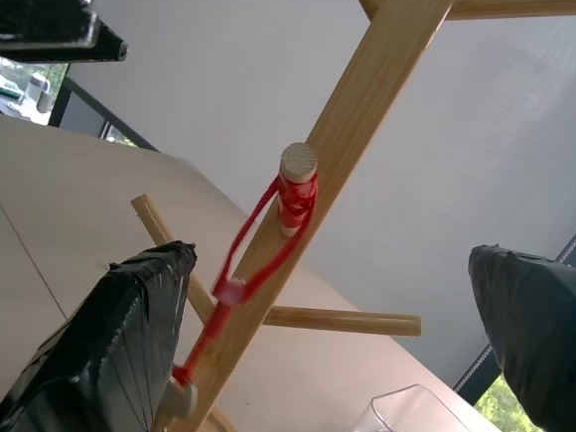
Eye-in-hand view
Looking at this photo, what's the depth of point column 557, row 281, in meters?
Estimated at 0.072 m.

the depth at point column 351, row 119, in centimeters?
Point column 351, row 119 sits about 15.0 cm away.

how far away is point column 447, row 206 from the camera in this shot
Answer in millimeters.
Around 767 mm.

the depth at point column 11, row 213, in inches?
14.2 in, roughly.

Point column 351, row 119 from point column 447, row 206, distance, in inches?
Roughly 26.8 in.

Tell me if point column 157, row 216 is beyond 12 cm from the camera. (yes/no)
Yes.

